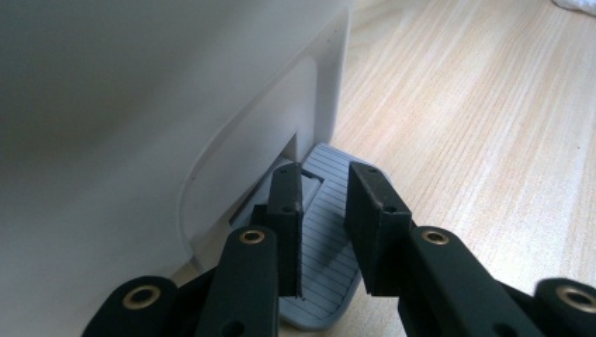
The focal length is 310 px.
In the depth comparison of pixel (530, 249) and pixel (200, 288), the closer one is pixel (200, 288).
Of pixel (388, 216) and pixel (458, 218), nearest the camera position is pixel (388, 216).
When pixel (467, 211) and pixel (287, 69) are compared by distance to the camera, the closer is pixel (287, 69).
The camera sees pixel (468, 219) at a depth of 12 centimetres.
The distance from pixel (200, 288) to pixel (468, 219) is 11 centimetres.
